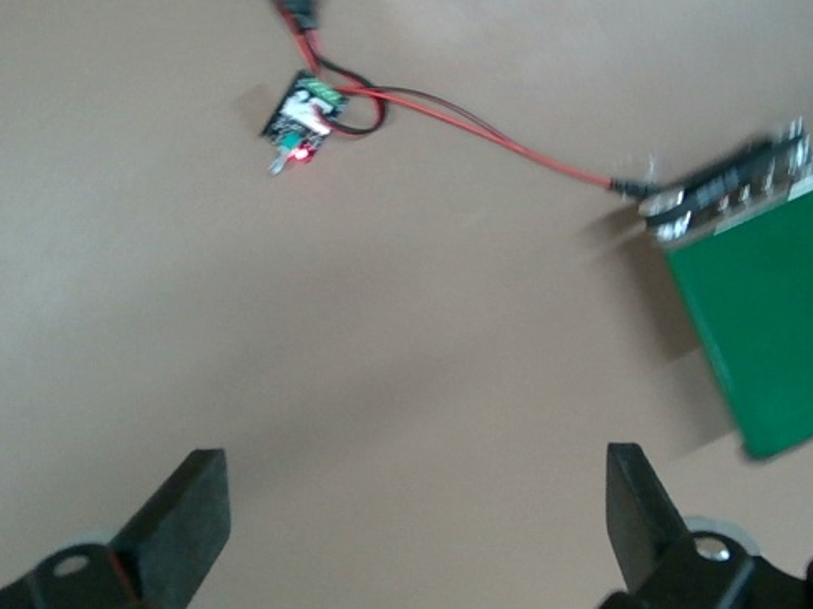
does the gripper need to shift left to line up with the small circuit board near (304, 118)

Yes.

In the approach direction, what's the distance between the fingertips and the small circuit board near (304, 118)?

25.1 centimeters.

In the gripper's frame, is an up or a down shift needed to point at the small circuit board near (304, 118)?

Up.

